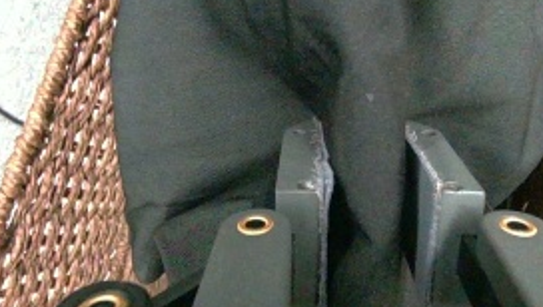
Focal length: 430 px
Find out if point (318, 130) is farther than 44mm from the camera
Yes.

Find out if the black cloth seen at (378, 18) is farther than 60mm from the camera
Yes.

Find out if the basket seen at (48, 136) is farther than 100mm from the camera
Yes.

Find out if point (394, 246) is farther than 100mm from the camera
No.

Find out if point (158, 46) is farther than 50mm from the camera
Yes.

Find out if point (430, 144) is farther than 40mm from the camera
Yes.

